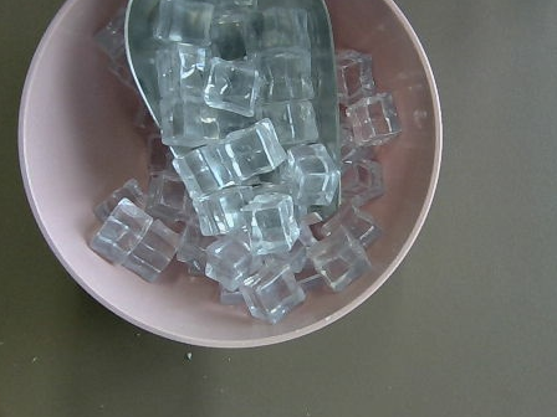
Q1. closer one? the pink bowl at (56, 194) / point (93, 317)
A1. The pink bowl at (56, 194) is closest.

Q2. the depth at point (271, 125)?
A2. 27.5 cm from the camera.

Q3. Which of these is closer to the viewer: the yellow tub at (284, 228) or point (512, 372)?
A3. I can't answer that: there isn't a yellow tub in the photo.

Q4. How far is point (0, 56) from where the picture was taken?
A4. It's about 37.4 cm away.

